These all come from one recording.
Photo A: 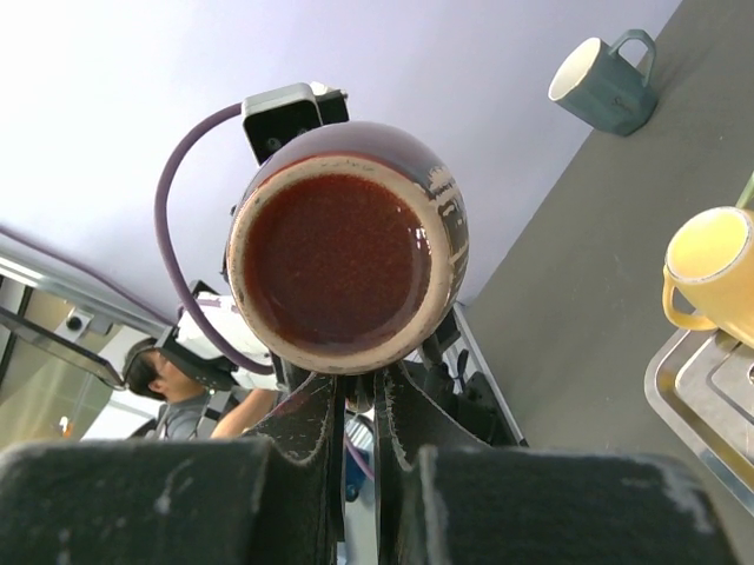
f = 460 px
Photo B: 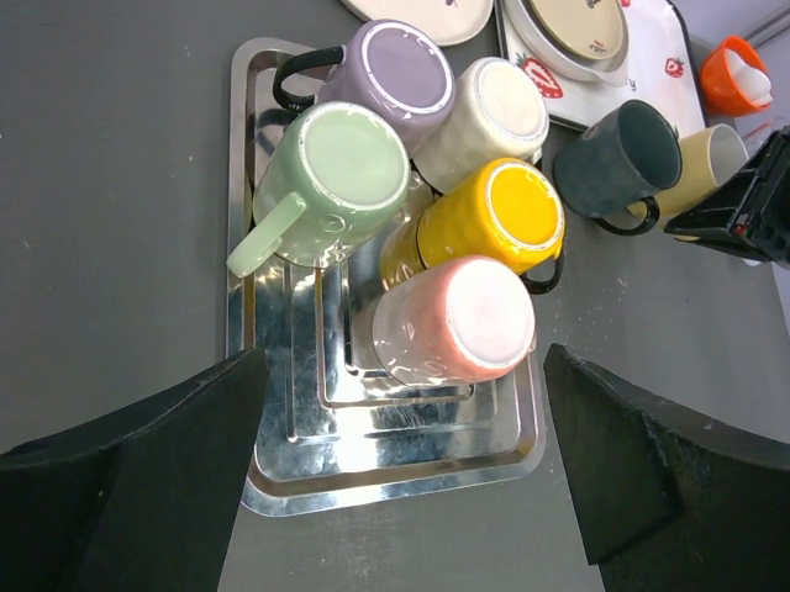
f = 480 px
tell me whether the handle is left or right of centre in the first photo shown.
right
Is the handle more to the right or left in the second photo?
left
